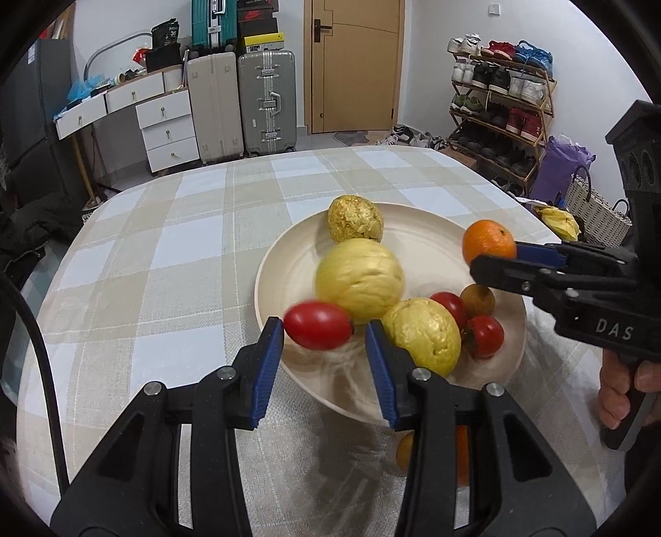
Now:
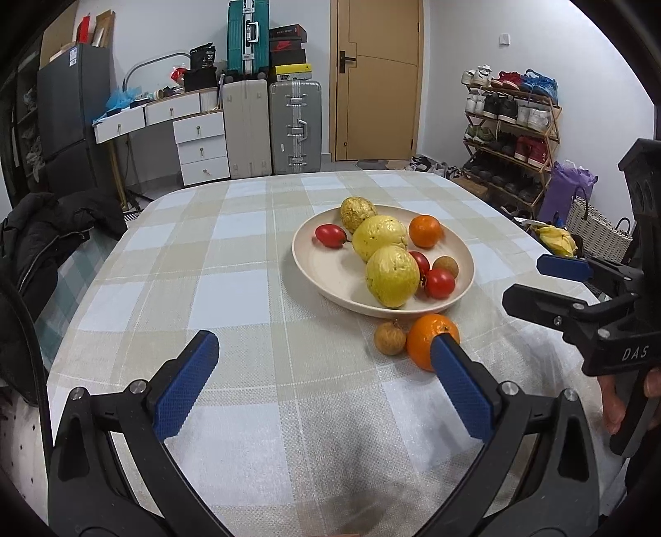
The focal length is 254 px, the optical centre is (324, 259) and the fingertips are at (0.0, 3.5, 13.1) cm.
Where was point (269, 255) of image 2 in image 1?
[226, 299]
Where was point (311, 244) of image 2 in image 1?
[286, 275]
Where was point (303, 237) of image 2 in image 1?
[275, 264]
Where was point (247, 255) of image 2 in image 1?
[198, 301]
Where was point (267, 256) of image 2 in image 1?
[223, 301]
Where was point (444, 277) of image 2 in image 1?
[490, 327]
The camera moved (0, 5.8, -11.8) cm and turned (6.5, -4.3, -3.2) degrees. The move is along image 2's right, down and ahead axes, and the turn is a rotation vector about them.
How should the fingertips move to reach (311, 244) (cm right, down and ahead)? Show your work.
Same point in image 1: (286, 275)
Lens distortion: small
Corrected for the turn = (286, 275) rotated by (-6.5, 4.3, 3.2) degrees = (303, 302)
Parallax in y = 302 - 244 = 58 px
Pixels from centre = 302 - 259 = 43 px
Depth = (focal length * move down - pixels from centre * move ahead) / parallax = (254 * 5.8 - 43 * (-11.8)) / 58 = (1473.2 - (-507.4)) / 58 = 1980.6 / 58 = 34.1 cm
Right of the camera = (x - centre x) * depth / focal length = (311 - 324) * 34.1 / 254 = -1.7 cm
Down from the camera = (y - centre y) * depth / focal length = (244 - 259) * 34.1 / 254 = -2.0 cm
Offset = (right, down, depth) - fingertips = (-1.7, -2.0, 34.1) - (0.0, 3.5, 13.1) = (-1.7, -5.5, 21.0) cm
Is that point where the fingertips would close? no
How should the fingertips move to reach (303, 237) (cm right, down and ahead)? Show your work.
Same point in image 1: (275, 264)
Lens distortion: small
Corrected for the turn = (275, 264) rotated by (-6.5, 4.3, 3.2) degrees = (293, 291)
Parallax in y = 291 - 237 = 54 px
Pixels from centre = 291 - 259 = 32 px
Depth = (focal length * move down - pixels from centre * move ahead) / parallax = (254 * 5.8 - 32 * (-11.8)) / 54 = (1473.2 - (-377.6)) / 54 = 1850.8 / 54 = 34.3 cm
Right of the camera = (x - centre x) * depth / focal length = (303 - 324) * 34.3 / 254 = -2.8 cm
Down from the camera = (y - centre y) * depth / focal length = (237 - 259) * 34.3 / 254 = -3.0 cm
Offset = (right, down, depth) - fingertips = (-2.8, -3.0, 34.3) - (0.0, 3.5, 13.1) = (-2.8, -6.5, 21.2) cm
Is that point where the fingertips would close? no
